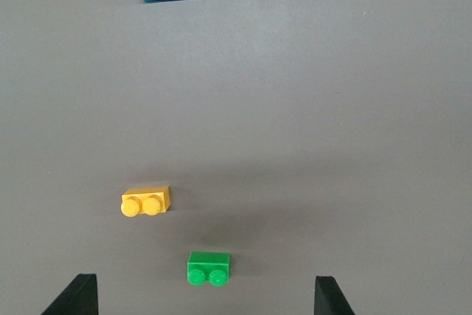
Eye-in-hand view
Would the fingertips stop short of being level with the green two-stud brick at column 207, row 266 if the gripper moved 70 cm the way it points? No
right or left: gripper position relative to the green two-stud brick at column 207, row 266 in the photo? Right
